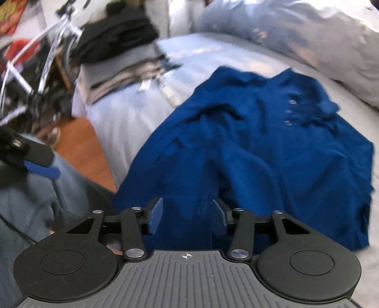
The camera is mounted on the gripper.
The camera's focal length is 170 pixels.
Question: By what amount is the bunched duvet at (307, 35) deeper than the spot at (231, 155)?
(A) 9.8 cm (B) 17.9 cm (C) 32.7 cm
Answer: B

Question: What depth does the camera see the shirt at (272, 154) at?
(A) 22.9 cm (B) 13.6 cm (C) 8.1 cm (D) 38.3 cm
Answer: A

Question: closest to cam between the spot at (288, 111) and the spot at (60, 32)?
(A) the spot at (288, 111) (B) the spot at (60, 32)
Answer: A

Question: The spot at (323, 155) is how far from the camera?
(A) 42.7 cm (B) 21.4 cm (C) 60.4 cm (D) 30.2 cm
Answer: B

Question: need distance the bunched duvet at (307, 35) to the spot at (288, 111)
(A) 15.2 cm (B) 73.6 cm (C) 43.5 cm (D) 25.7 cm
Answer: C

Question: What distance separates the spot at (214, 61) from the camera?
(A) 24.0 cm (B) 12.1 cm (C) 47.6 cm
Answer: C

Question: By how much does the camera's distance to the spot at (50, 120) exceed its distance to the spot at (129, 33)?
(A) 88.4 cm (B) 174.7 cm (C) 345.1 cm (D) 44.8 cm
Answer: A

